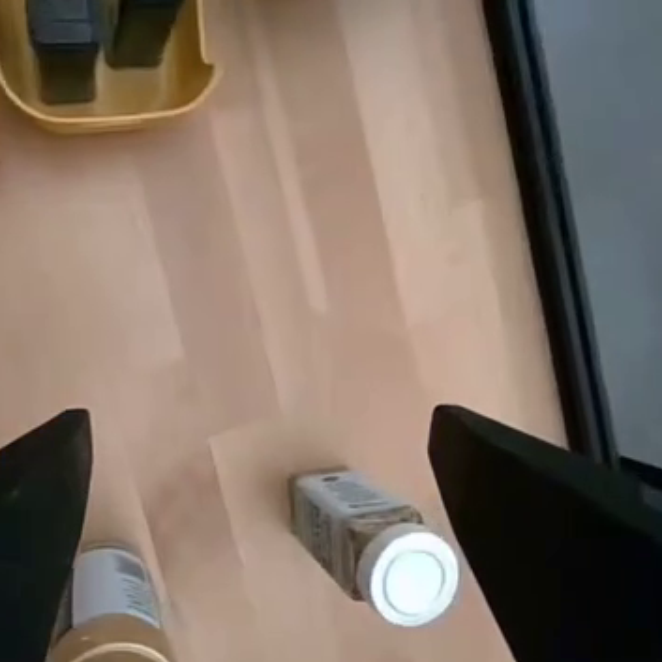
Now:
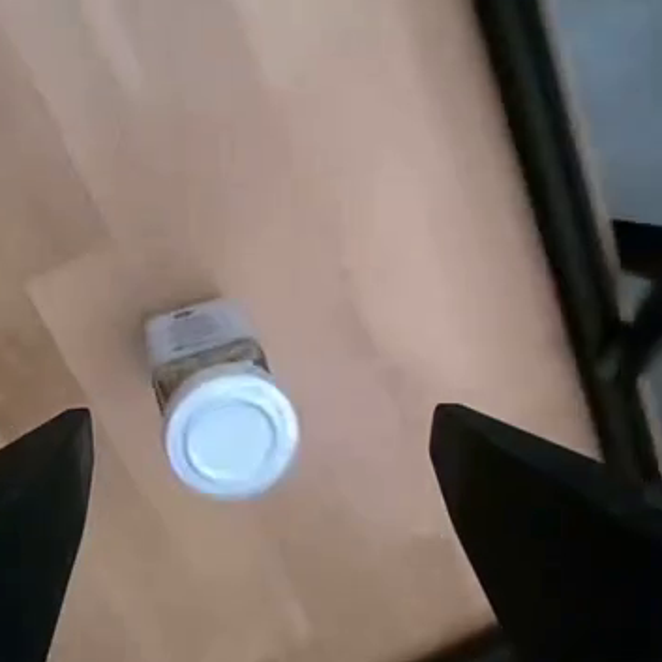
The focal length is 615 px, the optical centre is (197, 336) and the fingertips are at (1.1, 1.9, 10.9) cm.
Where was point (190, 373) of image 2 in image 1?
[378, 527]
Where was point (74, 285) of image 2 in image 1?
[243, 444]
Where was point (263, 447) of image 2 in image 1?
[436, 588]
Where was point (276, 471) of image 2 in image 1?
[443, 606]
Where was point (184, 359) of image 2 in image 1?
[365, 515]
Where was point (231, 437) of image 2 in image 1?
[416, 579]
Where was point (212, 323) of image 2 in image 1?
[366, 490]
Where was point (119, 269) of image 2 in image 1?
[280, 435]
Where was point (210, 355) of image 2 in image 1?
[388, 515]
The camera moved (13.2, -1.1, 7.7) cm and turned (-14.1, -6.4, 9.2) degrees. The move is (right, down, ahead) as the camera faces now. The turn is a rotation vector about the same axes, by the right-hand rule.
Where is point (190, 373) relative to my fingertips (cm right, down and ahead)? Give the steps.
Match in image 1: (378, 527)
Lens distortion: small
With the camera's turn undone = (378, 527) rotated by (14.1, 6.4, -9.2) degrees = (463, 338)
Parallax in x = 463 - 190 = 273 px
Pixels from centre = 463 - 197 = 266 px
Depth = (focal length * move right - pixels from centre * move ahead) / parallax = (615 * 13.2 - 266 * 7.7) / 273 = (8118 - 2048.2) / 273 = 6069.8 / 273 = 22.2 cm
Right of the camera = (x - centre x) * depth / focal length = (190 - 197) * 22.2 / 615 = -0.3 cm
Down from the camera = (y - centre y) * depth / focal length = (373 - 336) * 22.2 / 615 = 1.3 cm
Offset = (right, down, depth) - fingertips = (-0.3, 1.3, 22.2) - (1.1, 1.9, 10.9) = (-1.4, -0.6, 11.3) cm
Between the fingers? no
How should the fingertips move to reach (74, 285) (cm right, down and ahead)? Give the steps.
Match in image 1: (243, 444)
Lens distortion: small
With the camera's turn undone = (243, 444) rotated by (14.1, 6.4, -9.2) degrees = (317, 278)
Parallax in x = 317 - 74 = 243 px
Pixels from centre = 317 - 197 = 120 px
Depth = (focal length * move right - pixels from centre * move ahead) / parallax = (615 * 13.2 - 120 * 7.7) / 243 = (8118 - 924) / 243 = 7194 / 243 = 29.6 cm
Right of the camera = (x - centre x) * depth / focal length = (74 - 197) * 29.6 / 615 = -5.9 cm
Down from the camera = (y - centre y) * depth / focal length = (285 - 336) * 29.6 / 615 = -2.5 cm
Offset = (right, down, depth) - fingertips = (-5.9, -2.5, 29.6) - (1.1, 1.9, 10.9) = (-7.0, -4.4, 18.7) cm
Between the fingers? no
